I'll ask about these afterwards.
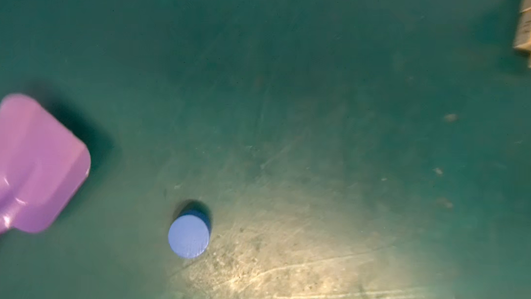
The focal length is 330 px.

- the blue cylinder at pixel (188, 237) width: 0.03 meters.
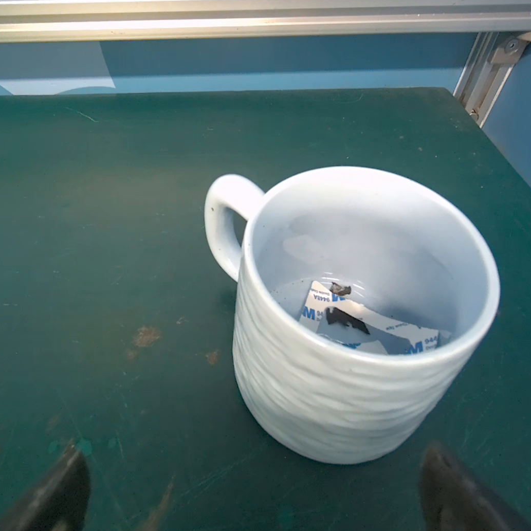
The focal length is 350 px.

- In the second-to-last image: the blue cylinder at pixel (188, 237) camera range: 0.24 meters.
